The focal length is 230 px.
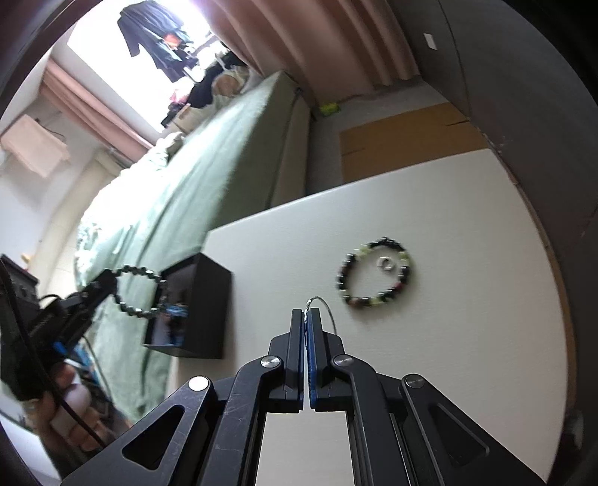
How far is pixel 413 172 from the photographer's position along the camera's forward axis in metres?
0.211

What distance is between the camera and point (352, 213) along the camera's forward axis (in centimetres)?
23.1

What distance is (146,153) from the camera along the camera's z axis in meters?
1.569

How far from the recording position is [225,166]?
52.6 centimetres

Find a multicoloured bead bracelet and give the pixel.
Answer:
[374,273]

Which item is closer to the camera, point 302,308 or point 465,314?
point 465,314

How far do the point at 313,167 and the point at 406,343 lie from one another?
1.054 metres

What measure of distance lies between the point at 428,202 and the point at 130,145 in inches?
90.19

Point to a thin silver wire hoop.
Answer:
(321, 300)

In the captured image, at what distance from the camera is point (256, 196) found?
0.563 meters

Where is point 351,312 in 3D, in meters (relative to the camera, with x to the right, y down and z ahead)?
(0.040, 0.045, 0.182)

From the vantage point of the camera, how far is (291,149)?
2.722ft

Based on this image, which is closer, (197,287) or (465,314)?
(465,314)

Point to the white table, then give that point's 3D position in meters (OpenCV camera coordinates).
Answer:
(467, 299), at (0.119, 0.030, 0.133)

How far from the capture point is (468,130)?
672 millimetres

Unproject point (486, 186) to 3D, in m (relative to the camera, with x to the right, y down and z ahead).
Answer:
(0.170, -0.066, 0.156)

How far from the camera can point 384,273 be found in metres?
0.182

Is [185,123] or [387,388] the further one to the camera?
[185,123]

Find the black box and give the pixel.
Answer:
(202, 299)

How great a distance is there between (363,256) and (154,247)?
559 millimetres

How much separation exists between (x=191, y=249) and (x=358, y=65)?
1.347m
